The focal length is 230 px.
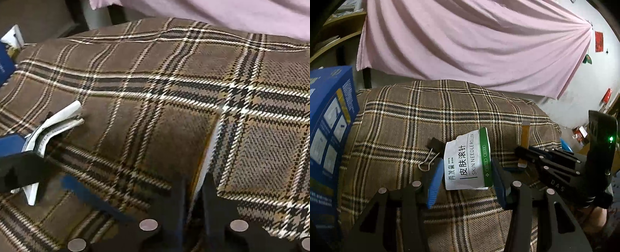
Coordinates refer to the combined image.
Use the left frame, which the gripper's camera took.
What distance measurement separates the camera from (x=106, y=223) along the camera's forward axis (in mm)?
121

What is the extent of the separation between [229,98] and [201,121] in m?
0.02

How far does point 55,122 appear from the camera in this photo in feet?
0.49

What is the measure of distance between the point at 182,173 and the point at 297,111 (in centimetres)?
7.2

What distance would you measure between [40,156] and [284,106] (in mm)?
142

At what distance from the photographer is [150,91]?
0.15 meters

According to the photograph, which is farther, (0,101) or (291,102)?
(0,101)

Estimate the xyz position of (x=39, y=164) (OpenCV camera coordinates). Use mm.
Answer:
(-69, 22, 123)

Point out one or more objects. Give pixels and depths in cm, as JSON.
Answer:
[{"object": "orange strip", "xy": [211, 148], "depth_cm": 12.2}]

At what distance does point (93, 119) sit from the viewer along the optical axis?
0.556ft

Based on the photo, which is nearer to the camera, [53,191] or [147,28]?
[53,191]

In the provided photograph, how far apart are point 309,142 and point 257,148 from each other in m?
0.03

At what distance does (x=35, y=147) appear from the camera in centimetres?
14.7

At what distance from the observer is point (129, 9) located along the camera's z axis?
0.94 m

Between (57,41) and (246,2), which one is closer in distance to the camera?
(57,41)

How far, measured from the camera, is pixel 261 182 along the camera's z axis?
0.353 feet

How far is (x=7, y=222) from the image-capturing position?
124mm

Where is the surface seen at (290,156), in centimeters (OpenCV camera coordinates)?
(7.0, 1.6, 10.5)
